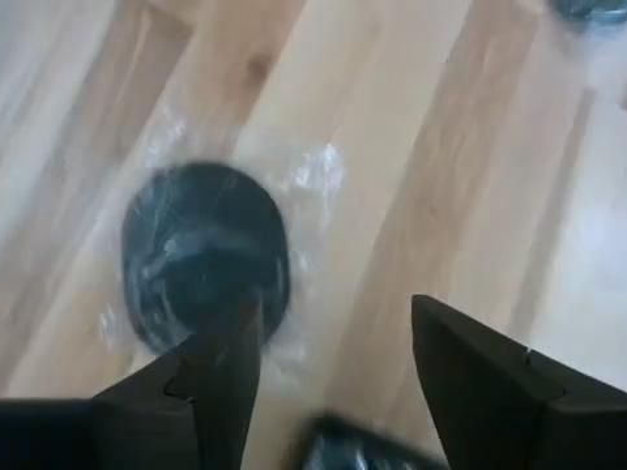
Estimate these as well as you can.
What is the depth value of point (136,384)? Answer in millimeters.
60 mm from the camera.
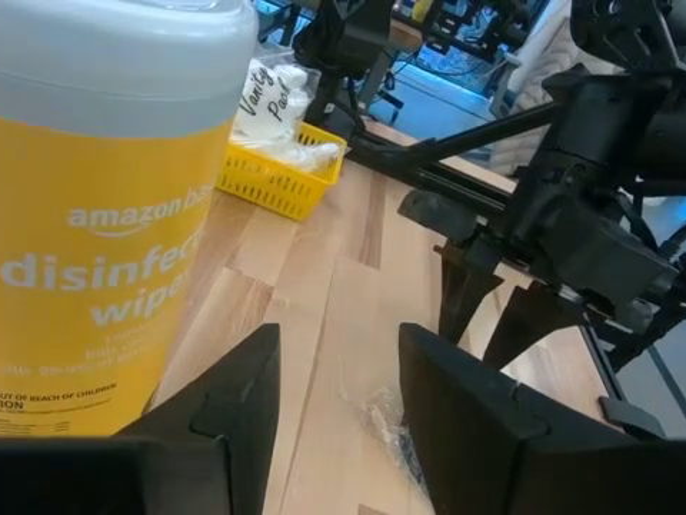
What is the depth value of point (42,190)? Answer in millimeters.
104 mm from the camera.
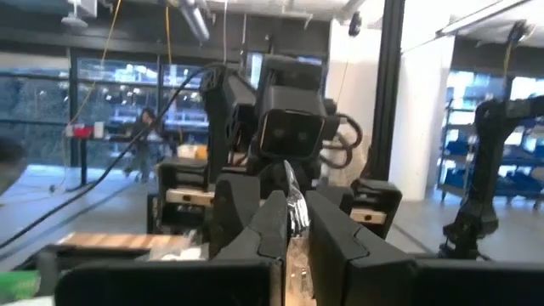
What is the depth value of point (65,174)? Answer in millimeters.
4169 mm from the camera.
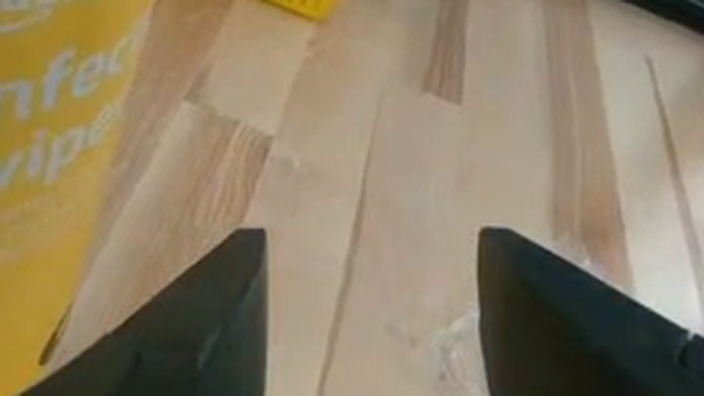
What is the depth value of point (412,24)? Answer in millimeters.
479 mm from the camera.
